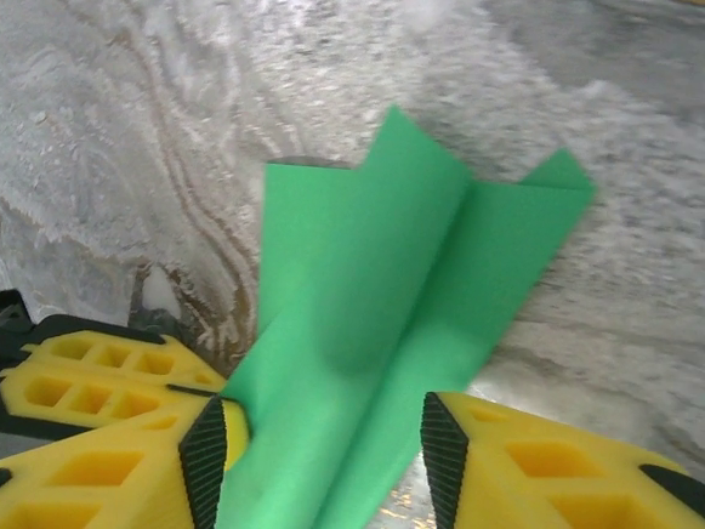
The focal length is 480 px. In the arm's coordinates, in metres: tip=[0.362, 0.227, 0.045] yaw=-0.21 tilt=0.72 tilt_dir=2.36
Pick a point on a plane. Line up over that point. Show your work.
Plane: at (390, 299)
Where the gripper would land: (377, 383)
Error right in the picture ~ 0.004 m
Error up in the picture ~ 0.020 m
Picture right, in the arm's axes = (cos(yaw), sin(yaw)) = (cos(-0.21), sin(-0.21)) = (0.978, -0.208)
Picture up, in the arm's axes = (-sin(yaw), cos(yaw)) = (0.208, 0.978)
Move = error right * picture right + error up * picture up = 0.004 * (0.978, -0.208) + 0.020 * (0.208, 0.978) = (0.008, 0.019) m
Goal = tip + move = (0.362, 0.227) + (0.008, 0.019) = (0.370, 0.246) m
Distance to move = sqrt(0.008**2 + 0.019**2) = 0.021 m
Lined up to begin with (within 0.02 m)? 0.021 >= 0.02, so no
